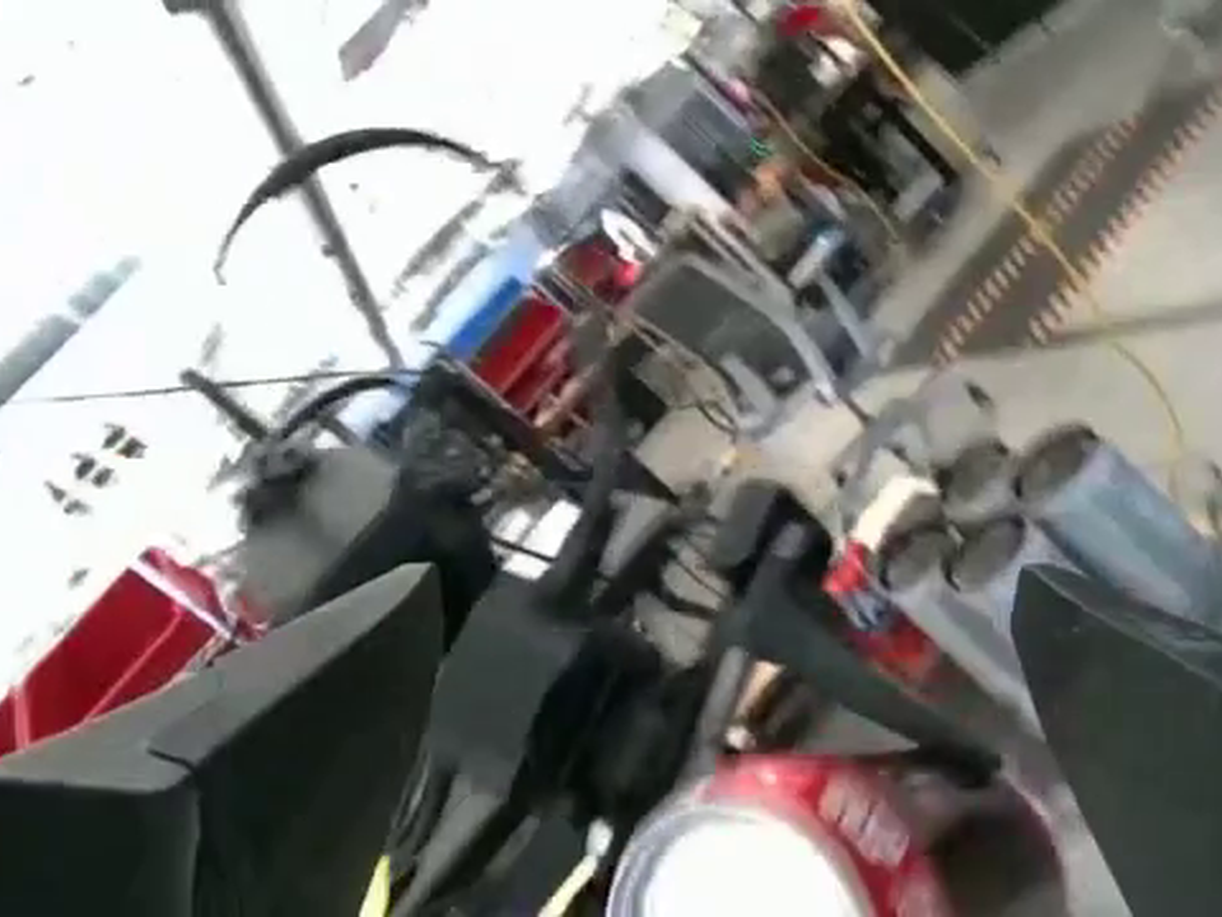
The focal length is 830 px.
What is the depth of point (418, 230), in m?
4.008
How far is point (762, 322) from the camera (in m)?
2.727
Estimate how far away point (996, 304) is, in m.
3.446
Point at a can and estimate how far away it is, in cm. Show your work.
Pixel: (1095, 500)
Edge pixels: (1030, 445), (1218, 617)
Apparent size = √((1218 - 1030)² + (617 - 445)²) = 255 px
Physical size ≈ 13.3 cm
Depth = focal length × physical size / apparent size = 830 × 13.3 / 255 = 43.3 cm
